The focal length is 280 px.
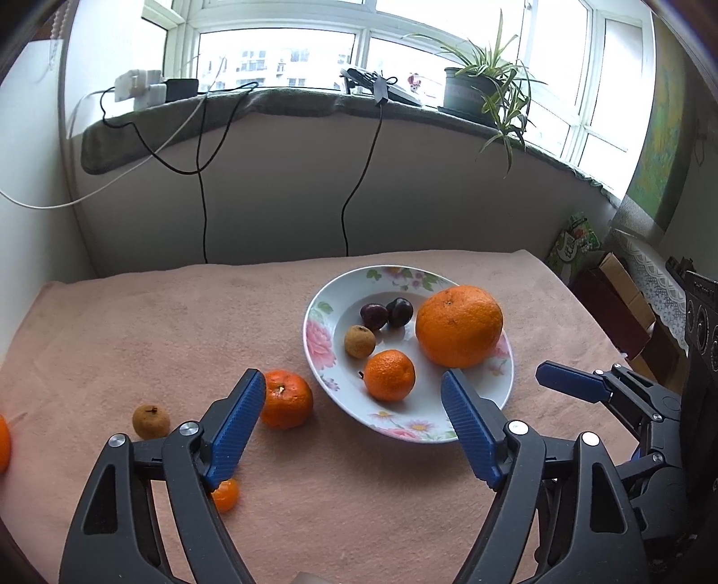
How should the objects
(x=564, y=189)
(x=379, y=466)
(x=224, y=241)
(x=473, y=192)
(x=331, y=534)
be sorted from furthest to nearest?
(x=564, y=189), (x=473, y=192), (x=224, y=241), (x=379, y=466), (x=331, y=534)

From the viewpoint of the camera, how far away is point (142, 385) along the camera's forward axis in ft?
0.56

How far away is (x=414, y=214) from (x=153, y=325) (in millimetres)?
447

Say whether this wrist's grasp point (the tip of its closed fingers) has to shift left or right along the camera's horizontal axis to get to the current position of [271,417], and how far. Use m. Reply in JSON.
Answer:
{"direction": "left", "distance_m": 0.052}

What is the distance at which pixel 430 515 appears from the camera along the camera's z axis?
0.13 metres

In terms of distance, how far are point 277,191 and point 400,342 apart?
294 millimetres

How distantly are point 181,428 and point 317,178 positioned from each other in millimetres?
393

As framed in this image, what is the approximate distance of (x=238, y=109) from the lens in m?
0.29

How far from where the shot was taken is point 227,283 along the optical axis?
0.27 m

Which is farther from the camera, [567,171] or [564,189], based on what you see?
[564,189]

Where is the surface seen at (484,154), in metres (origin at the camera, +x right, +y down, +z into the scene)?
(0.253, -0.280, 0.439)

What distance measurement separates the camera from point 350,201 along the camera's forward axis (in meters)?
0.43

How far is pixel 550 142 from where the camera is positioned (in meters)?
1.29

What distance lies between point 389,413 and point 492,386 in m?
0.09

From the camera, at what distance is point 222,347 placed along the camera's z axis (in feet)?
0.71

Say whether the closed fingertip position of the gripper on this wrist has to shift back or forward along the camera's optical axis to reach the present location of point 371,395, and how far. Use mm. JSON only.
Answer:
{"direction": "forward", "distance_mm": 62}

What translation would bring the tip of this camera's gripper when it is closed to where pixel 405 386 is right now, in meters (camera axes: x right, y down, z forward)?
(0.036, 0.026, 0.052)

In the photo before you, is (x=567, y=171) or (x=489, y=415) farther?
(x=567, y=171)

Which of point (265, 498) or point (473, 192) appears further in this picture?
point (473, 192)

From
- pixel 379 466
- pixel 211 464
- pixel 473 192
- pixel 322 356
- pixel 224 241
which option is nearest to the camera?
pixel 211 464

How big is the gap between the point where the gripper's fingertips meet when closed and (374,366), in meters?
0.06

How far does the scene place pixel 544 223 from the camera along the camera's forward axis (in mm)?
620

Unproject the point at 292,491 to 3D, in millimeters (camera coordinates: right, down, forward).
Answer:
(-39, 123, 142)

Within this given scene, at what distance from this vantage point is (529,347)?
263 millimetres

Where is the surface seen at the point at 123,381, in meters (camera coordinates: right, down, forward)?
(-0.199, 0.071, 0.168)

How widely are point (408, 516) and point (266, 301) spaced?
0.736ft

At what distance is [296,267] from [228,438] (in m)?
0.26
